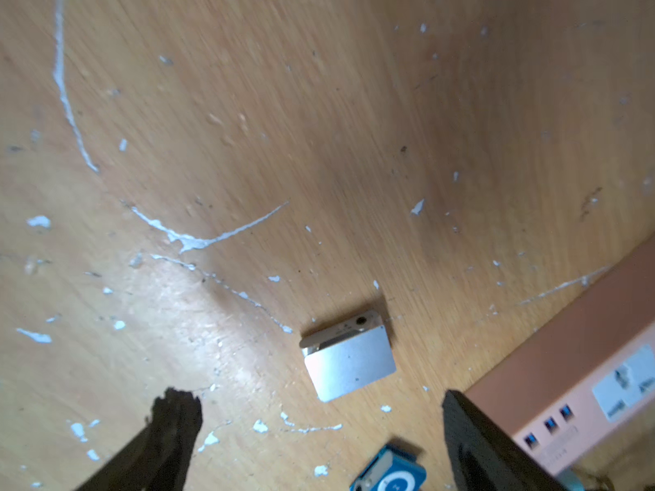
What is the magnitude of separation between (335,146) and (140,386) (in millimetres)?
134

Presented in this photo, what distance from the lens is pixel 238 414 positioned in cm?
13.8

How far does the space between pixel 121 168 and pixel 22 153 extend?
3.0 cm

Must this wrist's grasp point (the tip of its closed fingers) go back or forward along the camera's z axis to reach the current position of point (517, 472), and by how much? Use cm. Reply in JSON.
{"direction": "back", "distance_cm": 3.5}

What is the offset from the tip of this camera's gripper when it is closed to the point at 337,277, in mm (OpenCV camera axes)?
(9, -38, 32)

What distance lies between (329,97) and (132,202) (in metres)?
0.083

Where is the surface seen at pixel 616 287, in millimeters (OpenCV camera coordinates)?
(154, 21, 154)

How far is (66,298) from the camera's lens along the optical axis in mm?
105

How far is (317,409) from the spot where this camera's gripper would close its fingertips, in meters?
0.061

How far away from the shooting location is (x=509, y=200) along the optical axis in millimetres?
132

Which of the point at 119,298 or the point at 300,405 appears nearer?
the point at 119,298

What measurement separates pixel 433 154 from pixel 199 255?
0.346 ft

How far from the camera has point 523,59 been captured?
0.375 ft

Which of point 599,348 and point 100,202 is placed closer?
point 100,202

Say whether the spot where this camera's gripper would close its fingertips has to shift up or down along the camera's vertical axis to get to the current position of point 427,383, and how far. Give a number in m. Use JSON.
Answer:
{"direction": "down", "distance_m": 0.021}

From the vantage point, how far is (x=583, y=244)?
149 mm

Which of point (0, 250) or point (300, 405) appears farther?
point (300, 405)

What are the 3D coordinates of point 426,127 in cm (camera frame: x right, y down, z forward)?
(4.0, -4.5, 11.5)

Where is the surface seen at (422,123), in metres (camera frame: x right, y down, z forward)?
(0.038, -0.046, 0.114)

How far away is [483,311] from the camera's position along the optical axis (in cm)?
14.9

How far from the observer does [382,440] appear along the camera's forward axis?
0.536ft

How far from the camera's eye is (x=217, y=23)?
0.091m

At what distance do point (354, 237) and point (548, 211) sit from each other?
0.097m

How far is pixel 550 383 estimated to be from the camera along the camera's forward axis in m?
0.144

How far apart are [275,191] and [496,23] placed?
10.3 centimetres
